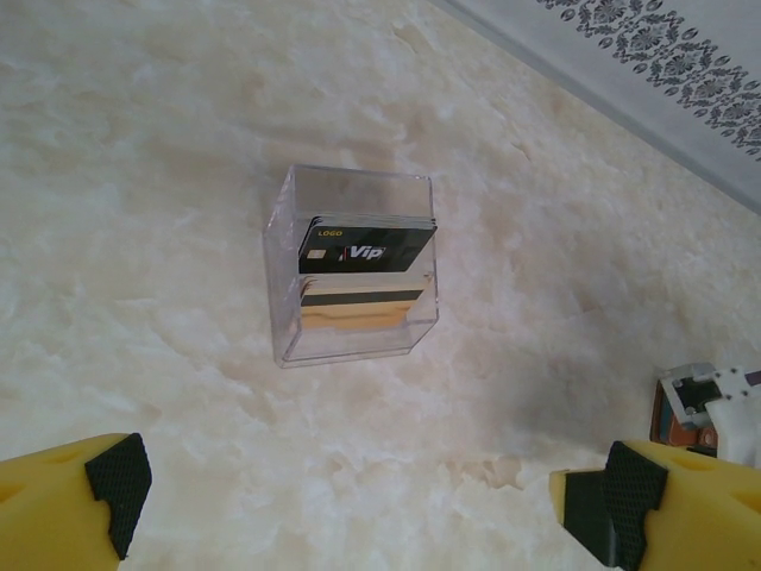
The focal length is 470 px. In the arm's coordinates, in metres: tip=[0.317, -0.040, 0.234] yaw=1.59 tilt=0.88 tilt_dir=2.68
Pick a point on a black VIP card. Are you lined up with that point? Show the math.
Black VIP card: at (331, 249)
Where the gripper would land, going straight down: (196, 439)
Error right in the picture ≈ 0.060 m
Error up in the picture ≈ 0.116 m
Picture right, in the arm's axes = (cos(yaw), sin(yaw)) = (cos(1.59), sin(1.59)) = (-0.019, 1.000)
Picture up, in the arm's axes = (-sin(yaw), cos(yaw)) = (-1.000, -0.019)
Move = error right × picture right + error up × picture up = 0.060 × (-0.019, 1.000) + 0.116 × (-1.000, -0.019) = (-0.117, 0.058) m
New position = tip + move = (0.317, -0.040) + (-0.117, 0.058) = (0.200, 0.018) m
Distance to move = √((-0.117)² + 0.058²) = 0.131 m
Lined up (within 0.02 m)? 0.131 ≥ 0.02, so no
